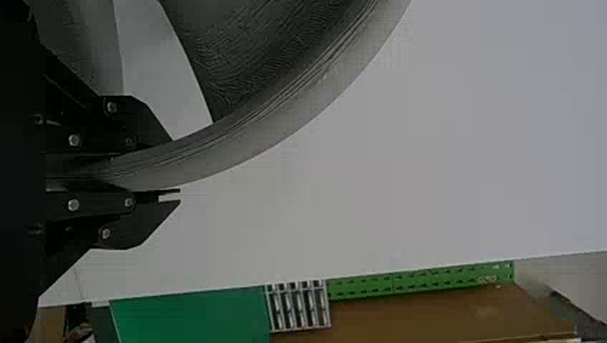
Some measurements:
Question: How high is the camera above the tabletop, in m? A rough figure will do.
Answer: 0.30

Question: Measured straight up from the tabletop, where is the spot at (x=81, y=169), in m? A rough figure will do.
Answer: 0.20

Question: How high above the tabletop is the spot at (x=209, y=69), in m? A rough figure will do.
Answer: 0.17

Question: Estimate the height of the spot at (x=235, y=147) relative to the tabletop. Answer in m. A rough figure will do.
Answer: 0.20

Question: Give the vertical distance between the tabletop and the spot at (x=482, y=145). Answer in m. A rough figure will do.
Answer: 0.00

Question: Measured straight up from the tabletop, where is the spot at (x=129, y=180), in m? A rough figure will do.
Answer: 0.19

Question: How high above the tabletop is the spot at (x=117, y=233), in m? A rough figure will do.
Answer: 0.19

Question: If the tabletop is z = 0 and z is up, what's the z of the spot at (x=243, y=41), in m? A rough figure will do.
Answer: 0.17

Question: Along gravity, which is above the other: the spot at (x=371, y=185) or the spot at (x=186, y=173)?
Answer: spot at (x=186, y=173)

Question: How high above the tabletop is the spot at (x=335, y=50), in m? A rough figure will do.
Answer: 0.20

